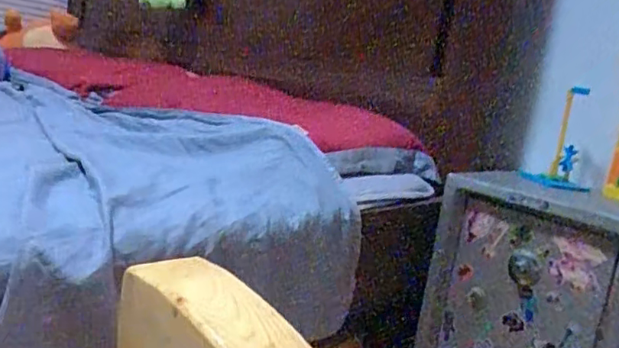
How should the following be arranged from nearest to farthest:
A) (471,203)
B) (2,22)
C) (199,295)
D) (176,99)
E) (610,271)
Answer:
(199,295) < (610,271) < (471,203) < (176,99) < (2,22)

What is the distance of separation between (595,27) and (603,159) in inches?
9.60

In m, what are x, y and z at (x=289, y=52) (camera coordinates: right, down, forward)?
(-0.037, -0.225, 1.046)

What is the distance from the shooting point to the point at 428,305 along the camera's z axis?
1013 millimetres

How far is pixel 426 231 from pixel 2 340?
693 millimetres

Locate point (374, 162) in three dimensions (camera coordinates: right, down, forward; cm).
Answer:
(11.4, -1.9, 99.4)

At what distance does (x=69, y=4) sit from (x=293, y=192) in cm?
122.8

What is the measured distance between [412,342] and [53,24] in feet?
5.105

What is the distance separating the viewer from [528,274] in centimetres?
90.7

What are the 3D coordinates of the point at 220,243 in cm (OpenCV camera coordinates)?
(-10.8, 8.4, 68.3)

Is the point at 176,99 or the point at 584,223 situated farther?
the point at 176,99

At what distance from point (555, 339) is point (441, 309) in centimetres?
19.2

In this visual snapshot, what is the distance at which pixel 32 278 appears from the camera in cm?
51.5

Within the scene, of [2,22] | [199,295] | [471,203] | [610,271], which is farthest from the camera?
[2,22]

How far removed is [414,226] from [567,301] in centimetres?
26.4

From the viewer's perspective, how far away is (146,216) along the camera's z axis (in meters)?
0.637

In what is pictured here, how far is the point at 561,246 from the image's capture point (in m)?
0.873

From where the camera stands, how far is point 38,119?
1.190 metres

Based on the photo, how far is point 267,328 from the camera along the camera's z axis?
41.2cm

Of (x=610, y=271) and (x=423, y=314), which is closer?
(x=610, y=271)

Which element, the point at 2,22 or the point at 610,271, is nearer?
the point at 610,271

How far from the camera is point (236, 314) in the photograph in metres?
0.414

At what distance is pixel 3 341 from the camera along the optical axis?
0.500 metres
